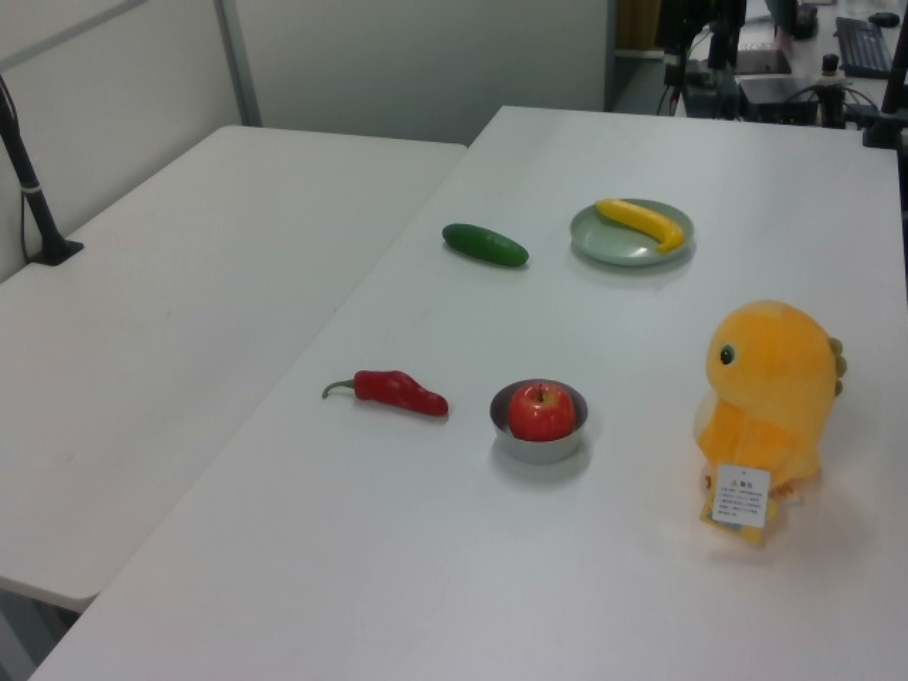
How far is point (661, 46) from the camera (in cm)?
95.8
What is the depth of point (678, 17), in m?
0.94
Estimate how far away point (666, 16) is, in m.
0.94
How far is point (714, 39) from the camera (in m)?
1.03
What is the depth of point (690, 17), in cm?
96.8
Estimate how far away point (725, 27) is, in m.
1.01
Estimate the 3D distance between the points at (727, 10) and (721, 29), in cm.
3.8
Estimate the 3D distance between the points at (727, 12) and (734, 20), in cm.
4.4
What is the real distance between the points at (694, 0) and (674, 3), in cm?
3.1
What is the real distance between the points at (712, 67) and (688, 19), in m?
0.10
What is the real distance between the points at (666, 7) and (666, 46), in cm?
4.0
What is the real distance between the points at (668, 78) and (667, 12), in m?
0.08
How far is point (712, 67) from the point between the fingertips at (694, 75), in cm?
4.3
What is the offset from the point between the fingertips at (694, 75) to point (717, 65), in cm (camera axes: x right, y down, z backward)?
3.3, -1.8, -2.1
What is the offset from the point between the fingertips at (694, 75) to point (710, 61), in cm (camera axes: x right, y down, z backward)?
2.6, -2.5, -2.5
